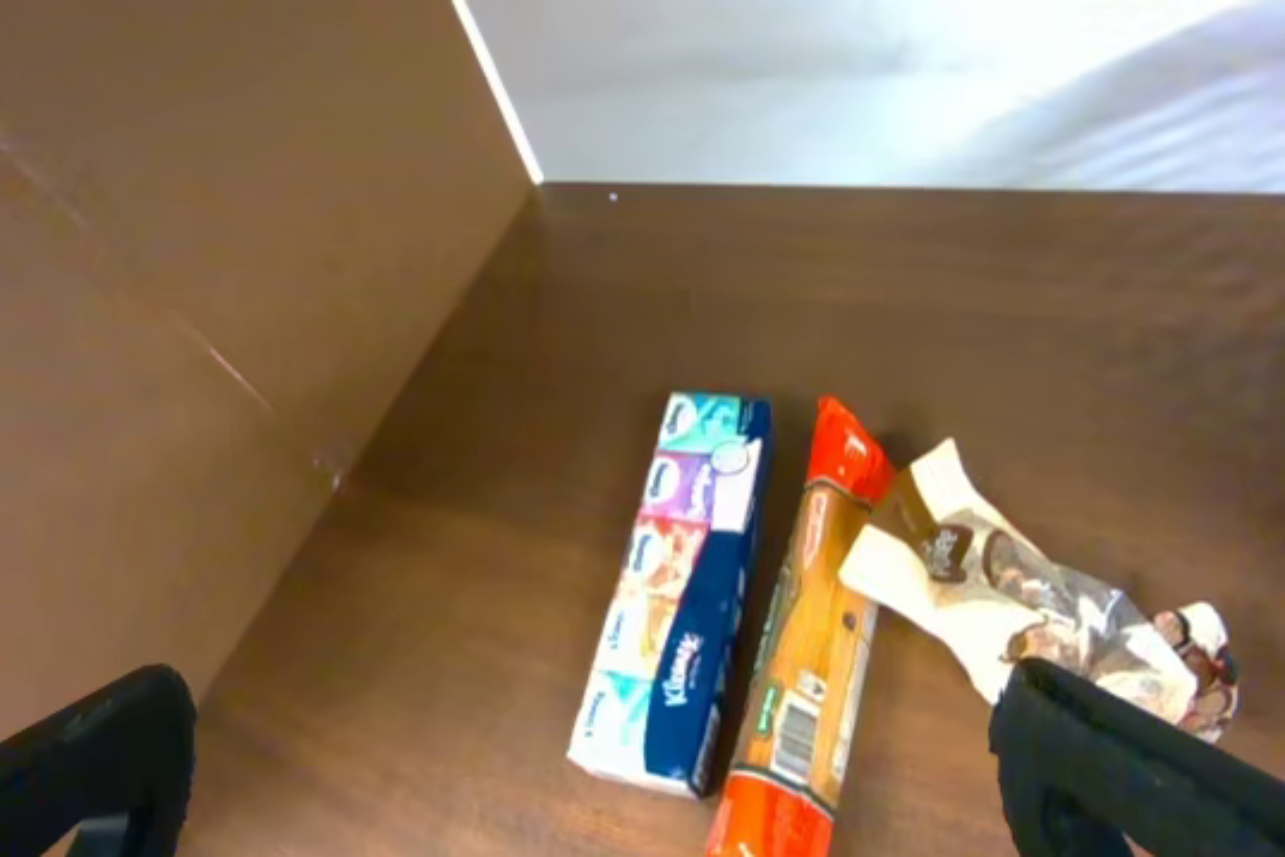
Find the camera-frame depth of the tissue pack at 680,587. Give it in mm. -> 488 mm
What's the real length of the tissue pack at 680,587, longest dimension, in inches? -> 10.5 in
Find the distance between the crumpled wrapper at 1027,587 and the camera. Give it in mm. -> 438 mm
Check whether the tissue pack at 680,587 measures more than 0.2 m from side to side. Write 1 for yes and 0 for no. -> 0
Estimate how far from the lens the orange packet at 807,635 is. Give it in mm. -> 444 mm
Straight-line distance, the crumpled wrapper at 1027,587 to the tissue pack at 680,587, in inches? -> 7.9 in
